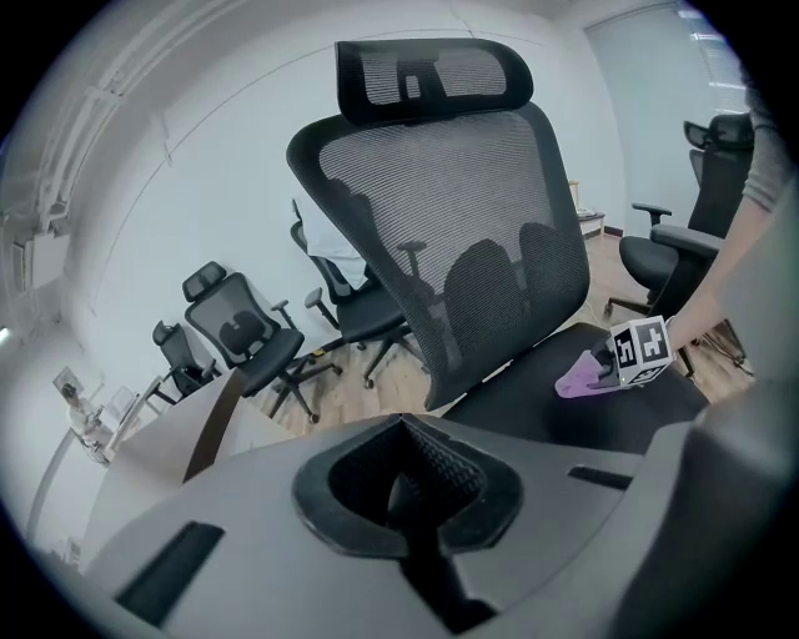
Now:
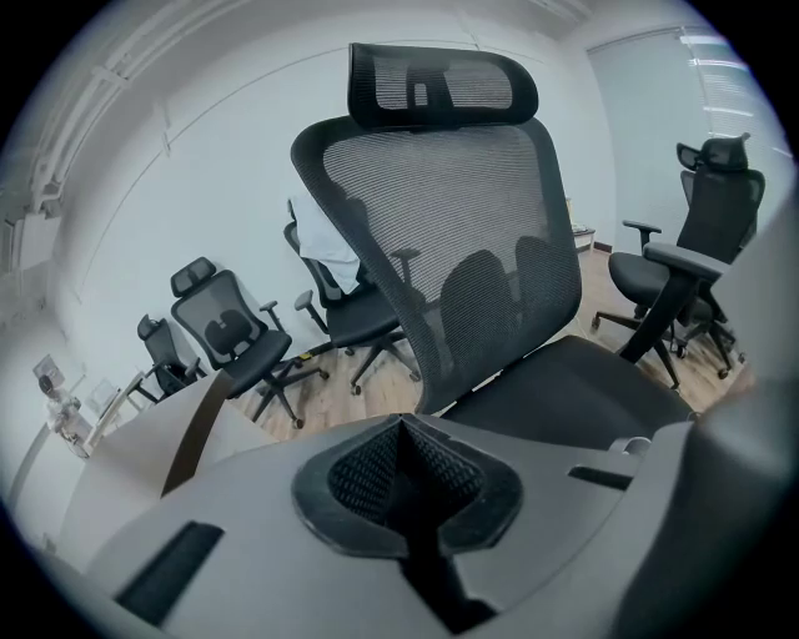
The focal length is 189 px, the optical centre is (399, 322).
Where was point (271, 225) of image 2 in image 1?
[278, 226]
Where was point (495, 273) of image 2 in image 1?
[499, 262]
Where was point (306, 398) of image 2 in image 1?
[321, 393]
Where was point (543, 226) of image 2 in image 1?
[547, 212]
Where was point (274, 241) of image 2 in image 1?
[281, 241]
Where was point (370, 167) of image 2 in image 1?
[367, 164]
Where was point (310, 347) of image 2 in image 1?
[322, 344]
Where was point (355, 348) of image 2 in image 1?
[366, 343]
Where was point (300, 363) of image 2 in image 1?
[313, 360]
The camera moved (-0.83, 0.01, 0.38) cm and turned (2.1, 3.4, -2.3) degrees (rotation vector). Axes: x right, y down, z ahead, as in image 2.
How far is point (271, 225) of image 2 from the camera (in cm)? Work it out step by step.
Match in image 1: (278, 226)
Lens distortion: too large to triangulate
Depth by eye ≈ 102.0 cm
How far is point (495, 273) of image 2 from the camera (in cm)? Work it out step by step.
Match in image 1: (499, 262)
Lens distortion: too large to triangulate
Depth by eye ≈ 28.9 cm
